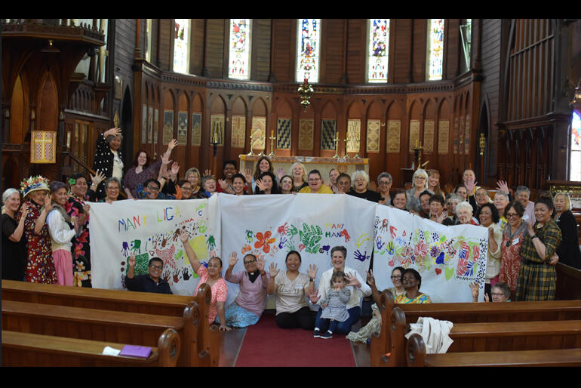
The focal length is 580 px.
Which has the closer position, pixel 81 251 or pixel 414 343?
pixel 414 343

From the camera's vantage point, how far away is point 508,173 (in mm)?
14883

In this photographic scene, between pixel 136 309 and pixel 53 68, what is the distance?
659 cm

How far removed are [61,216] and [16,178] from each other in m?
4.44

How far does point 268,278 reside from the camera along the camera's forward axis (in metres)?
6.74

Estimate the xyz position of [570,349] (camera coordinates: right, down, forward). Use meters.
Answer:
(1.90, 1.05, 3.96)

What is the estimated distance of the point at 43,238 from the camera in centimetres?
581

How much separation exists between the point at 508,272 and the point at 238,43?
17498 millimetres

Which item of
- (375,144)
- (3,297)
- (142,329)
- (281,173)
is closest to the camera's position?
(142,329)

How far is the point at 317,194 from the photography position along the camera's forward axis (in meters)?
6.94

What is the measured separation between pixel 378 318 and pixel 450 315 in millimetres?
1414

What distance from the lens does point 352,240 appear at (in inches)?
273

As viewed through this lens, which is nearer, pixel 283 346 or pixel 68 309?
pixel 68 309

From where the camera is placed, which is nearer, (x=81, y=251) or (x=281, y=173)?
(x=81, y=251)

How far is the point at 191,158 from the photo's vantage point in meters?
20.5

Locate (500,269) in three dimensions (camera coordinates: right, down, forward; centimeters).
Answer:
(218, 79, 605)

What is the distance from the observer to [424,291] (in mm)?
6172

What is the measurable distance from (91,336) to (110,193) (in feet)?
8.61

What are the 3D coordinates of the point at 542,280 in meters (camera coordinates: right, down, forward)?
(2.38, 0.82, 5.52)

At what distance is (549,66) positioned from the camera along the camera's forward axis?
42.4 feet

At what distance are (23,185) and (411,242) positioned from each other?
4068 millimetres

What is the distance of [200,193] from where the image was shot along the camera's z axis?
752cm

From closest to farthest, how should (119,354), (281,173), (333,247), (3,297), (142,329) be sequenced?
(119,354), (142,329), (3,297), (333,247), (281,173)
